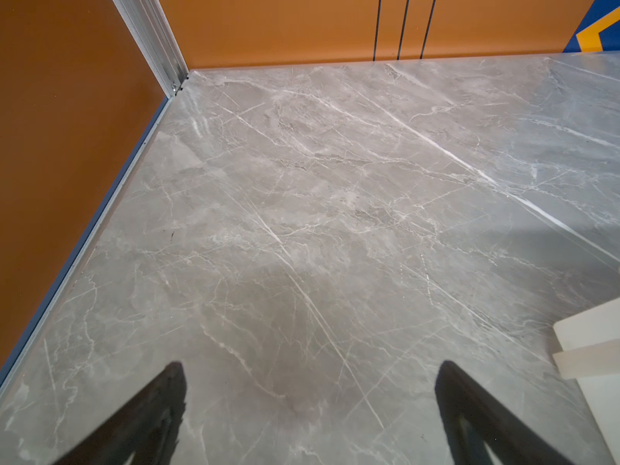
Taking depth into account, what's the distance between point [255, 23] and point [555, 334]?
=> Just about 0.489 m.
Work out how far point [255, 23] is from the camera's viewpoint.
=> I'd say 0.388 m.
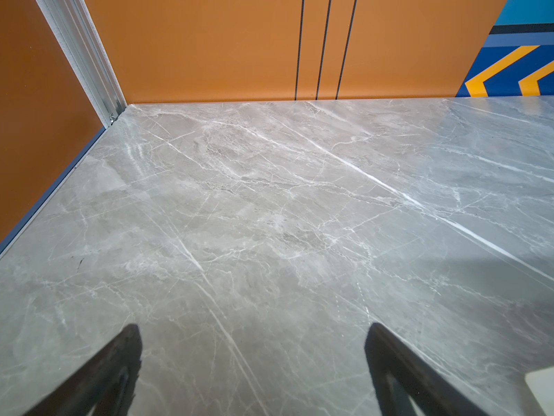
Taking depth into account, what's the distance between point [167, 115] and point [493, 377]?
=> Just about 0.444 m.
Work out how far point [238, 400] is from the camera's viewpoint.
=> I'd say 0.139 m.
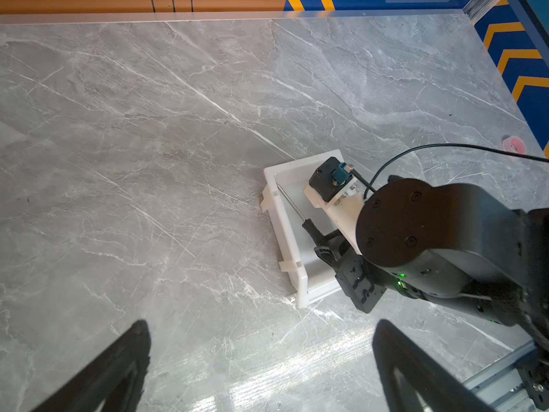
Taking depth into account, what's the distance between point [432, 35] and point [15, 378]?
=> Just about 0.957 m.
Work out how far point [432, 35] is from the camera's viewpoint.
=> I'd say 0.579 m.
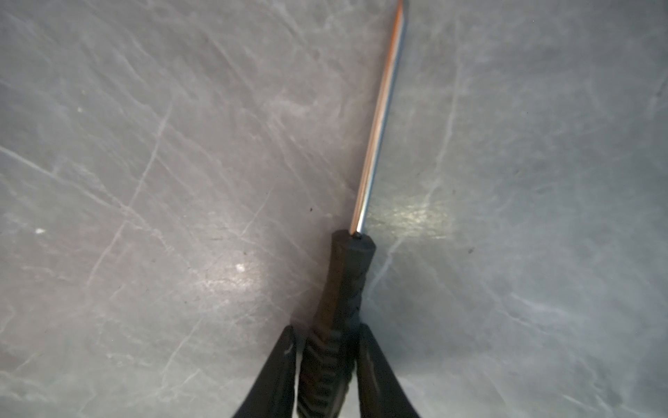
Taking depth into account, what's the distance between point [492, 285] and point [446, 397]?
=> Just about 0.051 m.
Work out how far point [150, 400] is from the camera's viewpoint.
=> I'd say 0.102 m.
